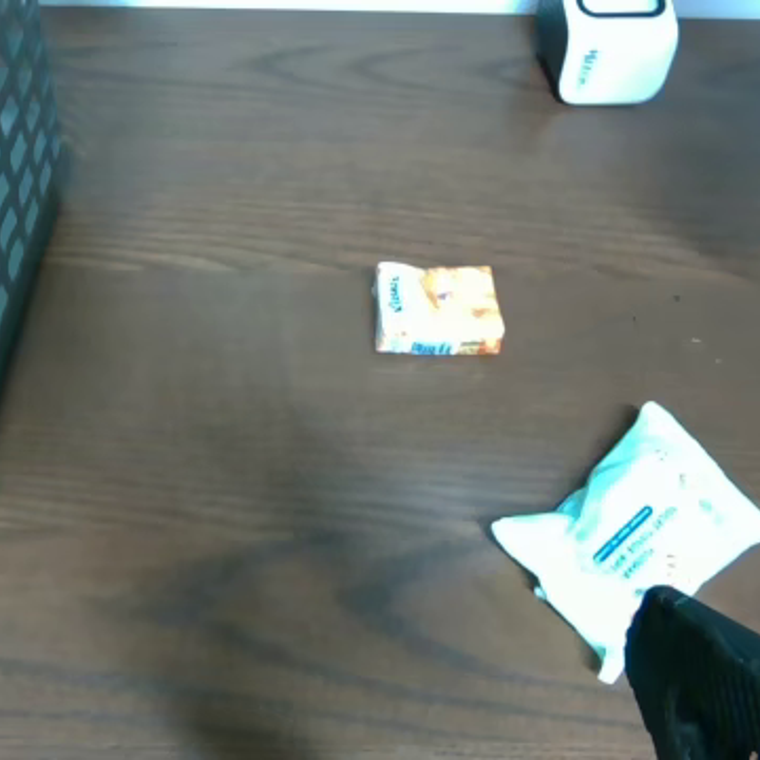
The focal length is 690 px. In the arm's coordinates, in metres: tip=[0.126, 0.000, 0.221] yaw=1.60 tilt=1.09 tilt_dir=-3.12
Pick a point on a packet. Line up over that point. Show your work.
Packet: at (657, 524)
Spot straight below the gripper: below the picture
Gap right in the picture ≈ 0.176 m
Gap up in the picture ≈ 0.111 m
Picture right, in the arm's axes = (cos(yaw), sin(yaw)) = (cos(1.60), sin(1.60)) = (-0.029, 1.000)
Picture up, in the arm's axes = (-sin(yaw), cos(yaw)) = (-1.000, -0.029)
Move = gap right * picture right + gap up * picture up = 0.176 * (-0.029, 1.000) + 0.111 * (-1.000, -0.029) = (-0.116, 0.173) m
New position = tip + move = (0.126, 0.000) + (-0.116, 0.173) = (0.010, 0.173) m
Length of the move = sqrt((-0.116)^2 + 0.173^2) = 0.208 m
Lined up before the move (within 0.02 m)? 0.208 >= 0.02, so no
